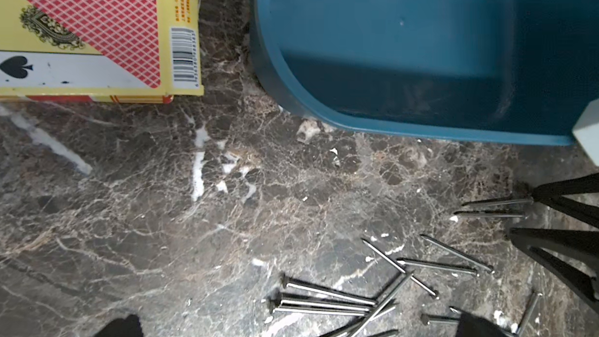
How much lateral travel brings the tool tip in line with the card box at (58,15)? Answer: 4.3 in to the left
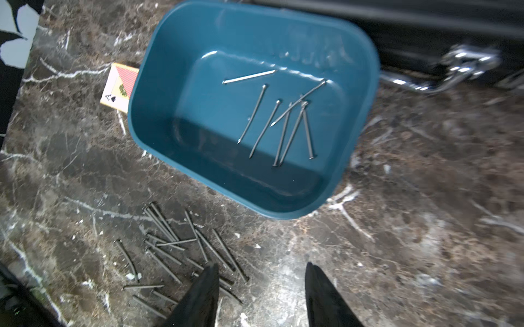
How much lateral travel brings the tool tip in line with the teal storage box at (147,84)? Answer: 5.6 in to the left
